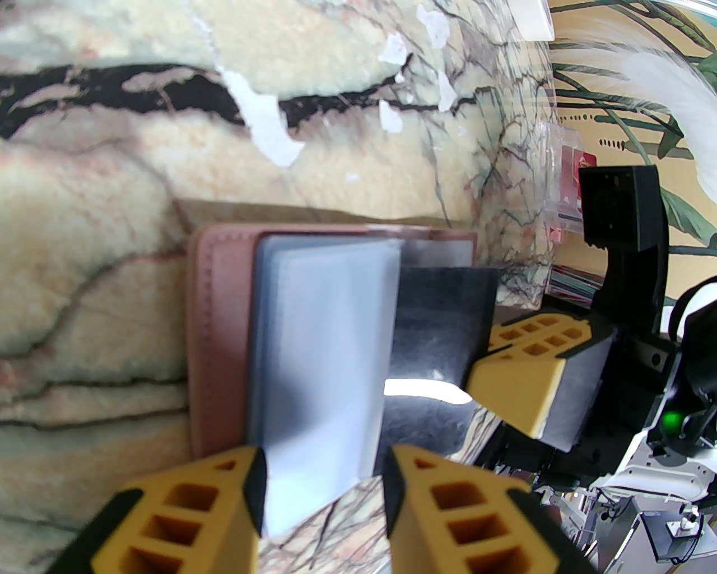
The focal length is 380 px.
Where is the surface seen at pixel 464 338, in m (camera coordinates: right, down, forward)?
(0.053, 0.024, 0.134)

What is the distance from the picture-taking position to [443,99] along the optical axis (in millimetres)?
154

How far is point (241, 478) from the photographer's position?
7.1 centimetres

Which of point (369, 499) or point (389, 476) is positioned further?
point (369, 499)

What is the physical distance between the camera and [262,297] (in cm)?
8.2

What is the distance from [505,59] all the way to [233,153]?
10.73 inches

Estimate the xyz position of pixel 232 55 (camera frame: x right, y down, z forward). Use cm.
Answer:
(-2.2, -5.2, 7.5)

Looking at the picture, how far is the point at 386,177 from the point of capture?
0.13 meters

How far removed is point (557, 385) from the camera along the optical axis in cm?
11.9

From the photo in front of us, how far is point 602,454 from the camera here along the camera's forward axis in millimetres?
124

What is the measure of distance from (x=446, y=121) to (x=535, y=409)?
0.13 meters

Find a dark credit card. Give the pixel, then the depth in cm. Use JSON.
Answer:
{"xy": [436, 325], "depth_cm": 12.7}

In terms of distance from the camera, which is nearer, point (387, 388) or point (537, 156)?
point (387, 388)

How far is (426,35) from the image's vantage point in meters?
0.14

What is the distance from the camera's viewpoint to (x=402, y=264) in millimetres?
120

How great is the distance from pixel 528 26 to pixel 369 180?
1.098 ft

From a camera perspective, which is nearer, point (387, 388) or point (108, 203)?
point (108, 203)

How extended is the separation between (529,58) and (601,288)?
0.30 metres
